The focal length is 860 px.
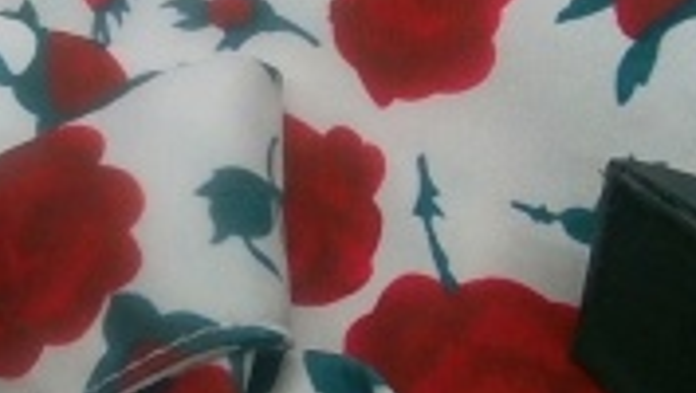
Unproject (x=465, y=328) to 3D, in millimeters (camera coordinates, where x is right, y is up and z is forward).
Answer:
(12, -14, 99)

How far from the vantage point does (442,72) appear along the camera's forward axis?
0.131 metres

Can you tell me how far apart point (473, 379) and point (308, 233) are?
2.3cm

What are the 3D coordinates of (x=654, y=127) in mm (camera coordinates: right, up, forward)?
(39, 9, 122)

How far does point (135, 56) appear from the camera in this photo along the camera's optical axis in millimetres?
123

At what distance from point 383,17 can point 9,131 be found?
0.058 meters

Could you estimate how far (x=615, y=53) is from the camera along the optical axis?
135mm

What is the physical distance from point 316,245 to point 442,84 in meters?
0.042

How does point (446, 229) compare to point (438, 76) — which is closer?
point (446, 229)

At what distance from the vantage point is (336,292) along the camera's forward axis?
3.85 inches

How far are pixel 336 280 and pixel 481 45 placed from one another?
51 millimetres

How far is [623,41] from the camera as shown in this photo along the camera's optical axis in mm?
136

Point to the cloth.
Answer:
(155,265)

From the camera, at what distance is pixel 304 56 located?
0.422 feet

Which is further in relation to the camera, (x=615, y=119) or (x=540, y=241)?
(x=615, y=119)

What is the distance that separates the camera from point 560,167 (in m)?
0.122

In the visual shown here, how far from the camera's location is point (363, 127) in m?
0.126
